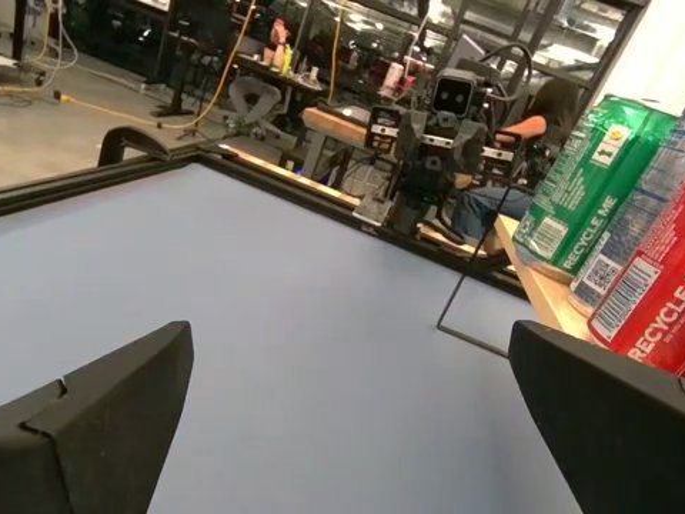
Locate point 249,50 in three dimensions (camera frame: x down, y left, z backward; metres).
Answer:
(-1.760, 0.803, -3.889)

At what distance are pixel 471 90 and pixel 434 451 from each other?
1.471ft

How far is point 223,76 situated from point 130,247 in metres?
4.125

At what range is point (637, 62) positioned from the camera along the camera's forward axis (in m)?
3.889

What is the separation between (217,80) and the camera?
4.526 meters

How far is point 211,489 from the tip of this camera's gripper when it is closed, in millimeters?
226

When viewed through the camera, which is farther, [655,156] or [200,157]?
[200,157]

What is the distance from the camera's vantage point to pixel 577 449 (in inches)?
3.41

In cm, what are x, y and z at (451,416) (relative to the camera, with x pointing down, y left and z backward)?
(14.7, -10.0, -43.2)

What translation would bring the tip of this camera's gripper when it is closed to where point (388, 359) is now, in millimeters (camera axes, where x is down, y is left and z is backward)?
(85, -44, -367)

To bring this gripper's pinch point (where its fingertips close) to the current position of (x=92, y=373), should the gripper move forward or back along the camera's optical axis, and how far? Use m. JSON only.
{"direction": "back", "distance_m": 0.036}

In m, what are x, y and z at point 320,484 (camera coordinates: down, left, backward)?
(0.156, 0.016, -0.314)

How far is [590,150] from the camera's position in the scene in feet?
1.085

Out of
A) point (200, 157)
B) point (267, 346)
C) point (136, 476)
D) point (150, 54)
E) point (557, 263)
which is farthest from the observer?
point (150, 54)

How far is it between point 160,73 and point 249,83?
1103 millimetres

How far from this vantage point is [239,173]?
0.786 m

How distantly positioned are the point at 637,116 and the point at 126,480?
14.26 inches

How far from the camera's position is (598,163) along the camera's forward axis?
0.326 meters

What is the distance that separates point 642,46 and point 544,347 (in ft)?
15.666

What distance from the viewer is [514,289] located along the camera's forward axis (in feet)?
2.594

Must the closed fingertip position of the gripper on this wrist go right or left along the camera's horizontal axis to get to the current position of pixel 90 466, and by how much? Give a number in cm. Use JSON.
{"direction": "left", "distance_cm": 3.9}

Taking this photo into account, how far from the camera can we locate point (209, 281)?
1.556 feet

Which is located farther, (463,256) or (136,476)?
(463,256)

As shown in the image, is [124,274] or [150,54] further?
[150,54]

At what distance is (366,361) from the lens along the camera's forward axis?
459 millimetres

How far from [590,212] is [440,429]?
21.7 centimetres

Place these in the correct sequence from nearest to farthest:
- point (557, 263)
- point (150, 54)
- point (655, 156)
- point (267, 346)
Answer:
point (655, 156) → point (557, 263) → point (267, 346) → point (150, 54)
